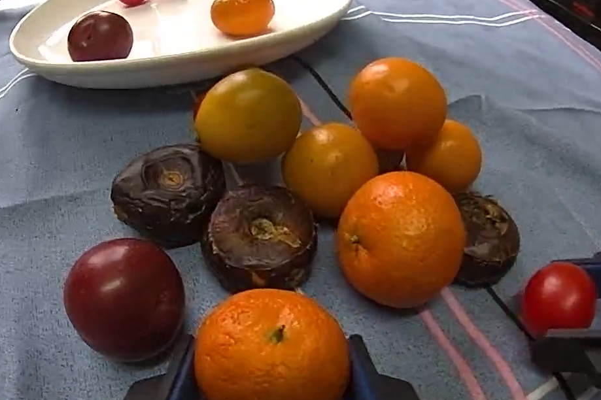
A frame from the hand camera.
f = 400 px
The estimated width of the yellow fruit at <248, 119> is 4 cm.
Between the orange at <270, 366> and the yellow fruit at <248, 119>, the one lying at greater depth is the yellow fruit.
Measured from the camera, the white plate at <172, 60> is 18 cm away.
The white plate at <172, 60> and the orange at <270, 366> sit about 15 cm from each other.
